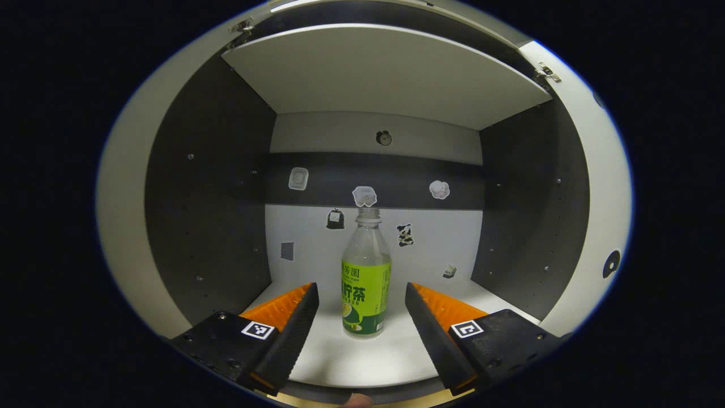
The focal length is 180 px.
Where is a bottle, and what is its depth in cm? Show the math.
Position in the image: (366, 255)
Endpoints: (342, 271), (390, 272)
Size in the image = sqrt((390 - 342)^2 + (272 - 271)^2) = 48 px
True size: about 5.5 cm
Distance = focal length * true size / size in the image = 180 * 5.5 / 48 = 20.6 cm
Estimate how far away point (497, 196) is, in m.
0.316
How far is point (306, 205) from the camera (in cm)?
34.1
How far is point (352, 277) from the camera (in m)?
0.191
